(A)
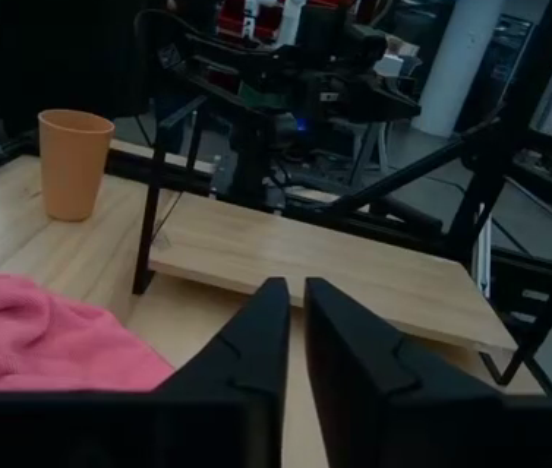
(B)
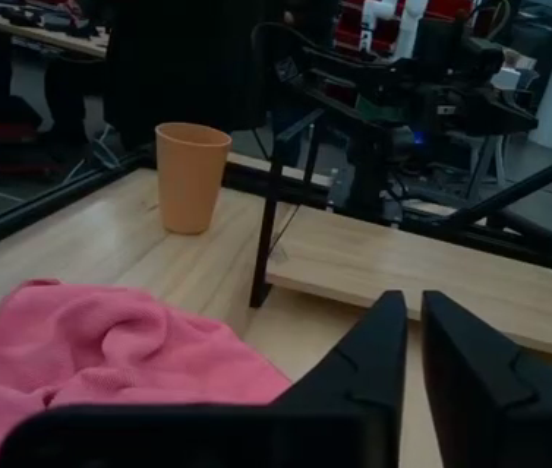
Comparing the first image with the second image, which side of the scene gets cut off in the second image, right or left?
right
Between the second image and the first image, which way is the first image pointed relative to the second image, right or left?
right
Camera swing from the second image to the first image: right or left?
right
